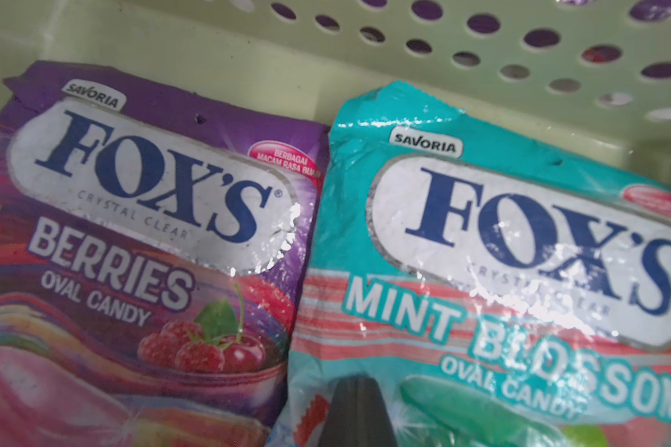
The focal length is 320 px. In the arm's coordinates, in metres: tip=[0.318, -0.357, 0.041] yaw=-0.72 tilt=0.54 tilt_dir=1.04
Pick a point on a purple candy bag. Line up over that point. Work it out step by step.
Purple candy bag: pixel (104, 353)
Where the gripper would land: (338, 383)
Error right in the picture ~ -0.082 m
Error up in the picture ~ 0.003 m
Picture right, in the arm's axes = (cos(yaw), sin(yaw)) = (cos(-0.72), sin(-0.72)) = (0.752, -0.659)
Picture up, in the arm's axes = (-sin(yaw), cos(yaw)) = (0.659, 0.752)
Move = error right * picture right + error up * picture up = -0.082 * (0.752, -0.659) + 0.003 * (0.659, 0.752) = (-0.060, 0.056) m
Goal = tip + move = (0.318, -0.357) + (-0.060, 0.056) = (0.258, -0.301) m
Distance to move = sqrt((-0.060)**2 + 0.056**2) = 0.082 m
Lined up to begin with (within 0.02 m)? 0.082 >= 0.02, so no
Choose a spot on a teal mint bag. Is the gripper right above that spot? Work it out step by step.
Teal mint bag: pixel (521, 282)
Where the gripper would land: (338, 383)
Error right in the picture ~ 0.052 m
Error up in the picture ~ 0.028 m
Picture right, in the arm's axes = (cos(yaw), sin(yaw)) = (cos(-0.72), sin(-0.72)) = (0.752, -0.659)
Picture up, in the arm's axes = (-sin(yaw), cos(yaw)) = (0.659, 0.752)
Move = error right * picture right + error up * picture up = 0.052 * (0.752, -0.659) + 0.028 * (0.659, 0.752) = (0.058, -0.013) m
Goal = tip + move = (0.318, -0.357) + (0.058, -0.013) = (0.376, -0.370) m
Distance to move = sqrt(0.058**2 + (-0.013)**2) = 0.059 m
Lined up (within 0.02 m)? 0.059 >= 0.02, so no
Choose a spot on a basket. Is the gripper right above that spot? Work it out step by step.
Basket: pixel (578, 19)
Where the gripper would land: (338, 383)
Error right in the picture ~ 0.061 m
Error up in the picture ~ 0.092 m
Picture right, in the arm's axes = (cos(yaw), sin(yaw)) = (cos(-0.72), sin(-0.72)) = (0.752, -0.659)
Picture up, in the arm's axes = (-sin(yaw), cos(yaw)) = (0.659, 0.752)
Move = error right * picture right + error up * picture up = 0.061 * (0.752, -0.659) + 0.092 * (0.659, 0.752) = (0.106, 0.029) m
Goal = tip + move = (0.318, -0.357) + (0.106, 0.029) = (0.424, -0.328) m
Distance to move = sqrt(0.106**2 + 0.029**2) = 0.110 m
Lined up (within 0.02 m)? 0.110 >= 0.02, so no
